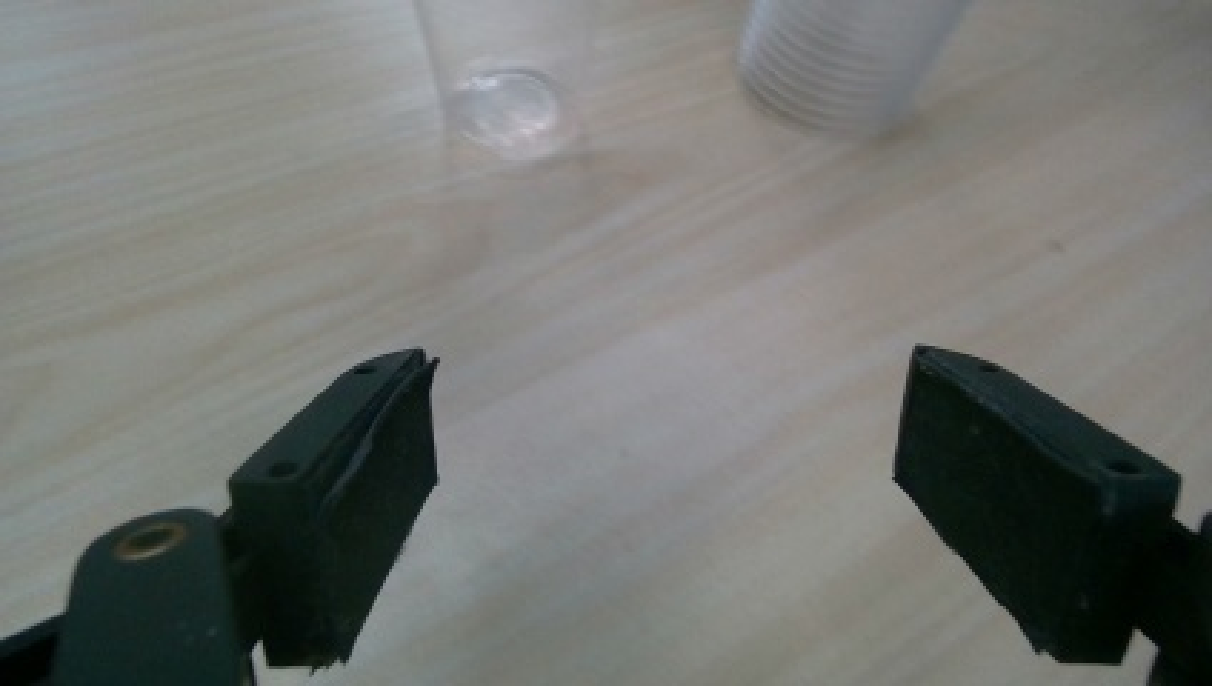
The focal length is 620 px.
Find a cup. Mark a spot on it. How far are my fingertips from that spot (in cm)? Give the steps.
Where the fingertips would meet: at (662, 378), depth ≈ 11.2 cm
Cup: at (836, 58), depth ≈ 20.7 cm
Forward = object depth - fingertip depth = 20.7 - 11.2 = 9.5 cm
Right of the fingertips ≈ 6.7 cm
Down from the fingertips ≈ -10.2 cm
Straight-line distance = √(forward² + right² + down²) = √(9.5² + 6.7² + (-10.2)²) = 15.5 cm
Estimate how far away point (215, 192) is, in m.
0.190
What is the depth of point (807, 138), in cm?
23.0
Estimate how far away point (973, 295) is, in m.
0.201
